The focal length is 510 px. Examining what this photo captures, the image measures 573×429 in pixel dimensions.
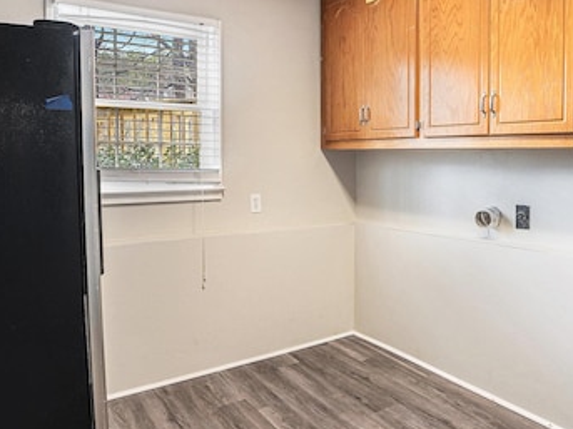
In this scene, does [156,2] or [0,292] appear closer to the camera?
[0,292]

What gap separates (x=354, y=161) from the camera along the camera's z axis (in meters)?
3.81

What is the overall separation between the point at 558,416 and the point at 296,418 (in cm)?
130

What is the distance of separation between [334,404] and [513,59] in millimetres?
2009

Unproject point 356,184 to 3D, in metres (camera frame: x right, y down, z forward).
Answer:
(0.54, -0.23, 3.83)

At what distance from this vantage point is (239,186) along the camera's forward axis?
3.36 m

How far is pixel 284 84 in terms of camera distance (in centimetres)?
346

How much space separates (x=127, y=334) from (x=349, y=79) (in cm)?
206

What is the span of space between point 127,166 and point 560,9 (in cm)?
238

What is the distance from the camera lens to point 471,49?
8.13 feet

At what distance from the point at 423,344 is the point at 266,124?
175 centimetres

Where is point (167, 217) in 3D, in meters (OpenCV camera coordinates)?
(-0.69, 0.01, 3.14)

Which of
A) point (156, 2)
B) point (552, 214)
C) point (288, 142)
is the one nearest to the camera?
point (552, 214)

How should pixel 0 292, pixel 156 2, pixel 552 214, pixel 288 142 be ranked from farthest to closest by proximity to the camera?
pixel 288 142 > pixel 156 2 > pixel 552 214 > pixel 0 292

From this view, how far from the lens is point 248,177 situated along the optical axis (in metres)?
3.39

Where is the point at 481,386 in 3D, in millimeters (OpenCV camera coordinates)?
(1104, 959, 2864)

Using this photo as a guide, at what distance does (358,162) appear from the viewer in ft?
12.5

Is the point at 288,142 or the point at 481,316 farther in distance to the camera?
the point at 288,142

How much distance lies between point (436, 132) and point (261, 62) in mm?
1293

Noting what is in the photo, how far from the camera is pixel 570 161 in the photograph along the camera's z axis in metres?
2.42

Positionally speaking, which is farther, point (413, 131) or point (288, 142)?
point (288, 142)

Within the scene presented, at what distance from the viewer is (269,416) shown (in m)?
2.77

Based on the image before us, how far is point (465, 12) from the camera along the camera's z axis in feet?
8.17
